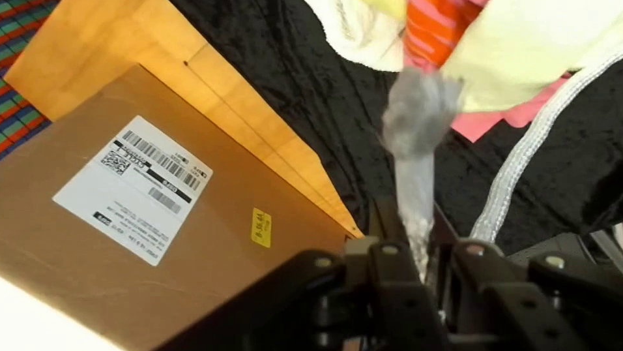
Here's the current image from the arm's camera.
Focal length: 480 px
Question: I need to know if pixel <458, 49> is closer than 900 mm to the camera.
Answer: yep

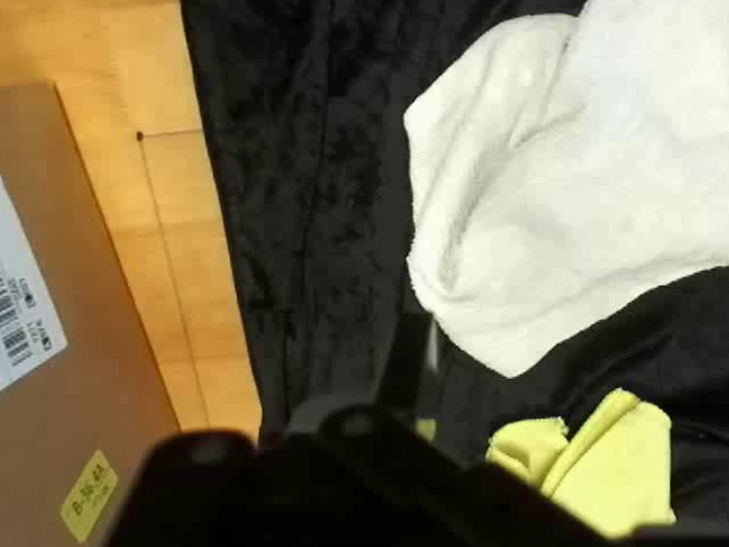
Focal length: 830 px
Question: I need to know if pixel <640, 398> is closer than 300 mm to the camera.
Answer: nope

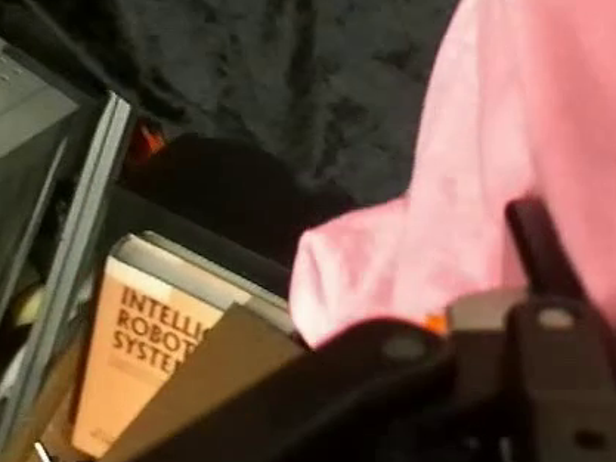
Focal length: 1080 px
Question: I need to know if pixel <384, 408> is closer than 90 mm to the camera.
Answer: nope

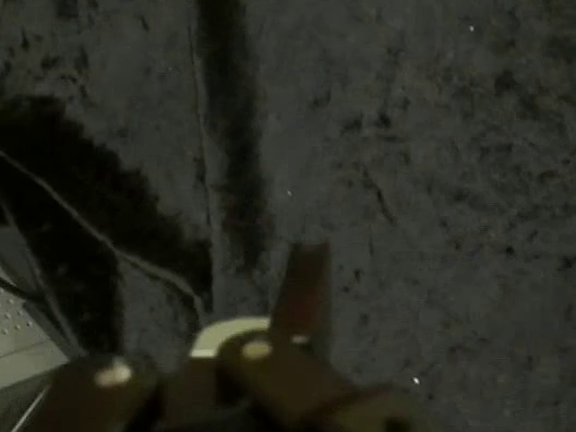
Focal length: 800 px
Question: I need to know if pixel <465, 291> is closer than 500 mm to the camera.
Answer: yep

